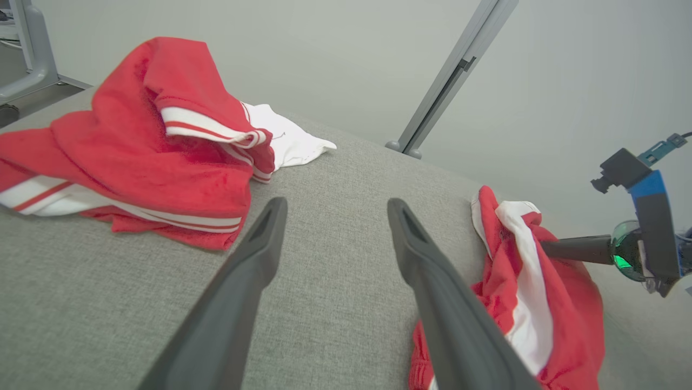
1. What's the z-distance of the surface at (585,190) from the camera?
773 millimetres
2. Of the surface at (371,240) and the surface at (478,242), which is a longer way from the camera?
the surface at (478,242)
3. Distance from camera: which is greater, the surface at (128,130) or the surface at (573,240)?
the surface at (573,240)
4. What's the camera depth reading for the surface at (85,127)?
161 millimetres
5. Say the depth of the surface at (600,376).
227 millimetres
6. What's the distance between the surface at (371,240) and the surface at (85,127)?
227 millimetres
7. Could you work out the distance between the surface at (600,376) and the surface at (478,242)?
158 millimetres
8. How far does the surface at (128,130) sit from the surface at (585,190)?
1058 millimetres
